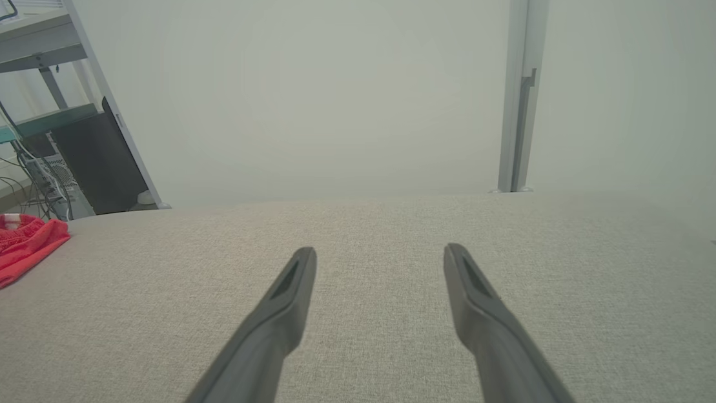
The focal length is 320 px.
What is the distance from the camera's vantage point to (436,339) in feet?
0.79

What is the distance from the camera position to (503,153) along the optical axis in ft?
2.43

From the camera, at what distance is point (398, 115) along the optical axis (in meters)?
0.75

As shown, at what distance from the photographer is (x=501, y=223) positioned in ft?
1.27

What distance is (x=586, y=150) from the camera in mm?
700

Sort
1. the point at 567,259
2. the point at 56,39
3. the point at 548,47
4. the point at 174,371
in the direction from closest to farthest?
the point at 174,371
the point at 567,259
the point at 548,47
the point at 56,39

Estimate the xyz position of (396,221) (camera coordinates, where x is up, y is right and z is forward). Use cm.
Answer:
(-2.7, 5.1, 42.3)

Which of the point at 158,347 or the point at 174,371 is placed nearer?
the point at 174,371

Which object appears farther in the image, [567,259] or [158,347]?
[567,259]

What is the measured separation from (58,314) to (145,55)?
0.69 m

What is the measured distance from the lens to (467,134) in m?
0.74

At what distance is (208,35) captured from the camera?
75.8cm

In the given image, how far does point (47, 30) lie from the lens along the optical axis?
0.86m

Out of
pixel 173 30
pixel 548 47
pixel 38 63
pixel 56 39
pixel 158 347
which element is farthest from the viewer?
pixel 38 63

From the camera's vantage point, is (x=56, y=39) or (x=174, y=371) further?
(x=56, y=39)

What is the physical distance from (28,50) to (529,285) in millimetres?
1376

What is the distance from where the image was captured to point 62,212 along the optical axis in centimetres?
148.6

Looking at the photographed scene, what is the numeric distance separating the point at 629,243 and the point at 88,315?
1.898 feet

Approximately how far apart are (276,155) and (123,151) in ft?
4.44

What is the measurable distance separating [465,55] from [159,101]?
0.75m

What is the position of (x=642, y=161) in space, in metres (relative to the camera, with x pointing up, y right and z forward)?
(0.092, 0.644, 0.684)

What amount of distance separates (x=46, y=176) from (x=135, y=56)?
40.89 inches

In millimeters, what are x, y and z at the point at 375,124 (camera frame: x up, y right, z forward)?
(181, 41, 770)
